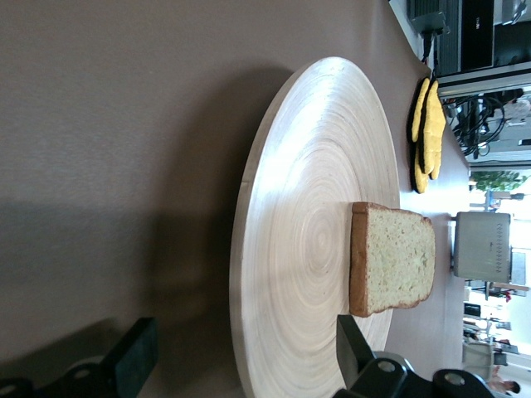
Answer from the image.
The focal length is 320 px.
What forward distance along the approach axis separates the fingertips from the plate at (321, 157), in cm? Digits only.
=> 11.7
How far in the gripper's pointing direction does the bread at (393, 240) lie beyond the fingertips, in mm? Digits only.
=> 187
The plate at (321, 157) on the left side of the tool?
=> No.
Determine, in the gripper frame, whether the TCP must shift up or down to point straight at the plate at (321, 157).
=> up
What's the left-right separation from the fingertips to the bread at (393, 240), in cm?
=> right 14.7
